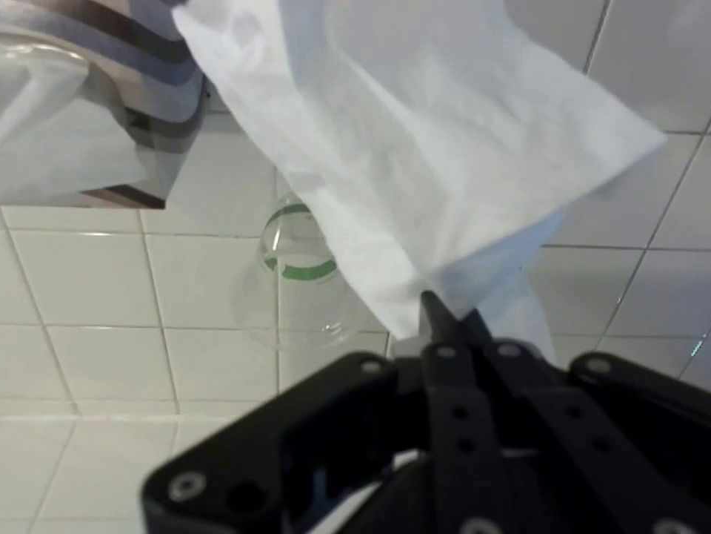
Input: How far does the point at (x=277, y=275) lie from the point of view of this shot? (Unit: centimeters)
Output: 44.4cm
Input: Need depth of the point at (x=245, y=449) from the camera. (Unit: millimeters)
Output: 94mm
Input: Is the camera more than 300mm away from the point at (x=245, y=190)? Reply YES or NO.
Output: YES
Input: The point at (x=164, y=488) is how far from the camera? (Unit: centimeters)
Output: 8.5cm
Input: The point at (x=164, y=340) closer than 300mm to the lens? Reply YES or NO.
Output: NO
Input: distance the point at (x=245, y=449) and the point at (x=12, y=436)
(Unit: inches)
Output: 25.1in
